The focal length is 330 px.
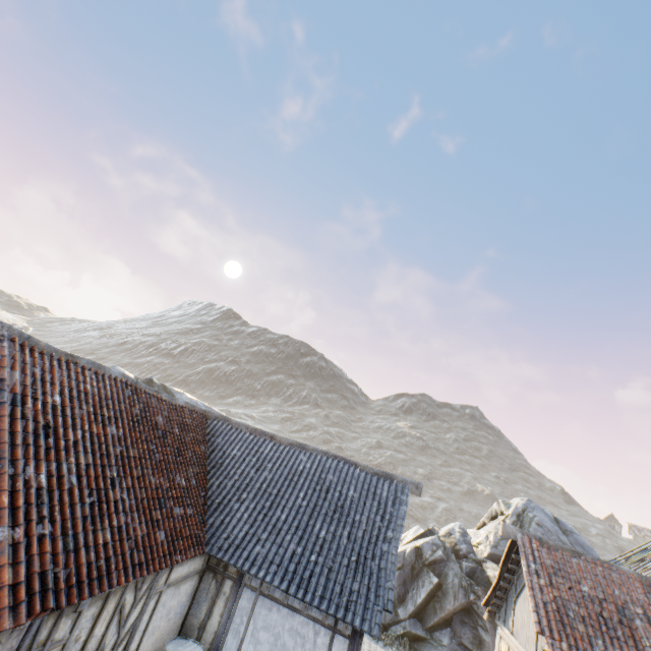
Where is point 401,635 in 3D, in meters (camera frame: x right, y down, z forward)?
(3.23, 13.21, 13.88)

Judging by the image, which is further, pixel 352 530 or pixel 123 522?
pixel 352 530

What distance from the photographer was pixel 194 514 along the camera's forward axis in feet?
26.7

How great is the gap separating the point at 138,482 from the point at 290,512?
404 centimetres

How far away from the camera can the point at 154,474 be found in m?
7.39

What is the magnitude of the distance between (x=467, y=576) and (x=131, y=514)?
15900 millimetres

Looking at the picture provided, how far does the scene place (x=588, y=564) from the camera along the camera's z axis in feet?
29.7

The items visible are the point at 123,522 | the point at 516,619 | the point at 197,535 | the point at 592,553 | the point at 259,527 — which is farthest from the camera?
the point at 592,553

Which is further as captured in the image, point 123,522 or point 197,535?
point 197,535

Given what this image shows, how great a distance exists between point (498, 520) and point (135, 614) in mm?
16865

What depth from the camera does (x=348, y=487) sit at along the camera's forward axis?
31.6 feet

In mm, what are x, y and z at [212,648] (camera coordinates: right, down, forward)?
(-2677, 7624, 7684)

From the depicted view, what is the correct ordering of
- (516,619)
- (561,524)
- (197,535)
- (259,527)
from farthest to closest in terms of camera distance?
(561,524)
(516,619)
(259,527)
(197,535)

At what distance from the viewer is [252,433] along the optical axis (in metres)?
11.2

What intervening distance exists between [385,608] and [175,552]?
184 inches

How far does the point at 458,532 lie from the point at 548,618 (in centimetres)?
1044

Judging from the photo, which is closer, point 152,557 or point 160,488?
point 152,557

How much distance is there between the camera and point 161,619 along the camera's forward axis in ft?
22.8

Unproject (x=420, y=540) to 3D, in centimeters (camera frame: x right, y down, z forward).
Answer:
(494, 1118, 1692)

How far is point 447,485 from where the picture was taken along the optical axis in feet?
216

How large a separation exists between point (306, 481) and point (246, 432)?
111 inches

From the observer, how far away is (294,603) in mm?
7852

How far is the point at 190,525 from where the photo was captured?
7.71 metres
